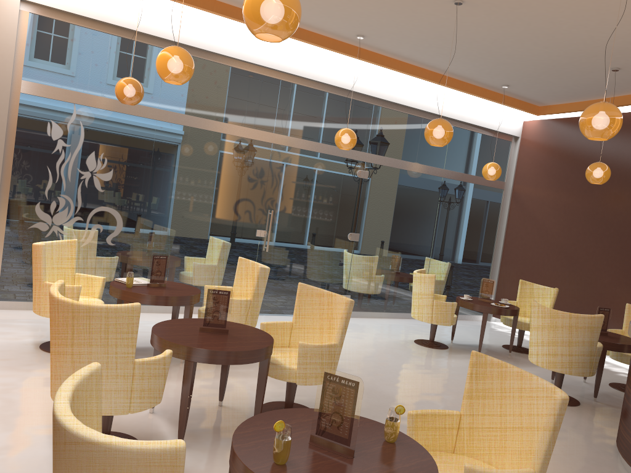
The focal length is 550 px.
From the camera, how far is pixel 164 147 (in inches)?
278

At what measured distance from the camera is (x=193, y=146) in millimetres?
7235

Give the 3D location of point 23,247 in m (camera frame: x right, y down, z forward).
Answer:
(-3.41, 0.13, 6.38)

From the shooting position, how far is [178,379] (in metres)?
4.85

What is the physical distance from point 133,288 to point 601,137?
4.22 meters

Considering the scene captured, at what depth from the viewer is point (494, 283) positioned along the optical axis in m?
7.78

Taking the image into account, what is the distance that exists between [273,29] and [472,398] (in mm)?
2205

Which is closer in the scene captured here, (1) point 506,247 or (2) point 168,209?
(2) point 168,209

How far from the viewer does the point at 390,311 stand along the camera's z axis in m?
9.22

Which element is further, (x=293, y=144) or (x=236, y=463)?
(x=293, y=144)

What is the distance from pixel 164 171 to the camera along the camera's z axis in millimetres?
7085

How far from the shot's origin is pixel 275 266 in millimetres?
8044

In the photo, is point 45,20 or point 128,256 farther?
point 128,256

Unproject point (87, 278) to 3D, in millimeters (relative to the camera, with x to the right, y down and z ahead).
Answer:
(-2330, 424, 5577)

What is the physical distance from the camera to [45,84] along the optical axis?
630 centimetres

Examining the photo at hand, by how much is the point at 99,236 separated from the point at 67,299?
398cm

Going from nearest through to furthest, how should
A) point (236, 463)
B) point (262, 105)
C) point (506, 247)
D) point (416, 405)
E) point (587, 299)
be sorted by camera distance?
point (236, 463) → point (416, 405) → point (262, 105) → point (587, 299) → point (506, 247)

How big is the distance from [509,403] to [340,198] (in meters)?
5.81

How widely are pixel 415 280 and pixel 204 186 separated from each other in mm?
3151

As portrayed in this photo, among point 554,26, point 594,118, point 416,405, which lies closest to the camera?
point 594,118

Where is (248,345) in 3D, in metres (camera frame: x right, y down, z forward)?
(-0.46, 0.75, 3.75)

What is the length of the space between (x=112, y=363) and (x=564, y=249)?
8106 millimetres

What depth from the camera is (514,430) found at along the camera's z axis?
9.27 ft
